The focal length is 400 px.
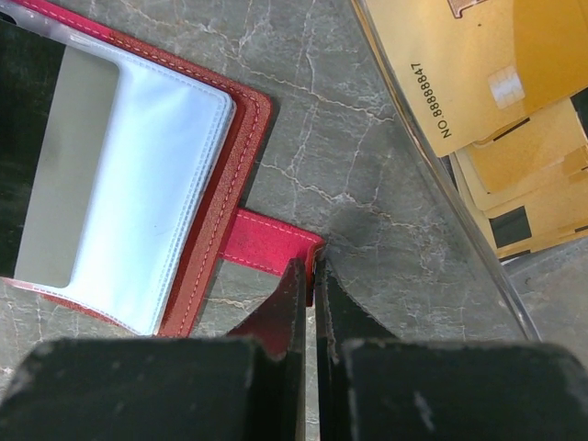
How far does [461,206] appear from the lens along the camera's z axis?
14.3 centimetres

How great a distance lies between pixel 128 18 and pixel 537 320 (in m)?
0.19

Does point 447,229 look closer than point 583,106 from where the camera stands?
No

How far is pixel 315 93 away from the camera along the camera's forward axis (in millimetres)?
137

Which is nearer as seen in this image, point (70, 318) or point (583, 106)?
point (583, 106)

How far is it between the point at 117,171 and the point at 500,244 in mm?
137

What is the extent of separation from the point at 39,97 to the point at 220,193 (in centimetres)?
6.5

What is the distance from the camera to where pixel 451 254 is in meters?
0.15

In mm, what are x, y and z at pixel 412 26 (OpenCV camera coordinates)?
(35, -57, 114)

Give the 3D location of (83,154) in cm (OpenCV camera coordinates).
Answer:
(-7.1, -2.2, 13.8)

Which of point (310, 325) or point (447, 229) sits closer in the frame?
point (310, 325)

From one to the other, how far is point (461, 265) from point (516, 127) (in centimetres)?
5.5

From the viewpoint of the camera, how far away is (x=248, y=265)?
155 millimetres

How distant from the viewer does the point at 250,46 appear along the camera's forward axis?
13.4cm

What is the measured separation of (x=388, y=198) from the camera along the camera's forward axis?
14.5 cm

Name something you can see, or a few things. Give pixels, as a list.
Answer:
- clear tray (474, 235)

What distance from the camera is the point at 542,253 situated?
145 millimetres

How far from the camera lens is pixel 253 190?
14.8 centimetres
